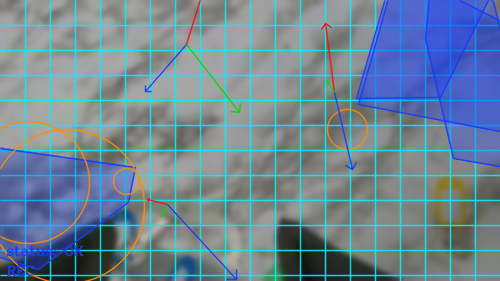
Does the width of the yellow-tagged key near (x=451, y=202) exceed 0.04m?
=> no
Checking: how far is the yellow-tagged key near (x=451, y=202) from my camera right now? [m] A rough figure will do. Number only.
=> 0.31
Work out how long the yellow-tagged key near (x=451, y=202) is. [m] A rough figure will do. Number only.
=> 0.05
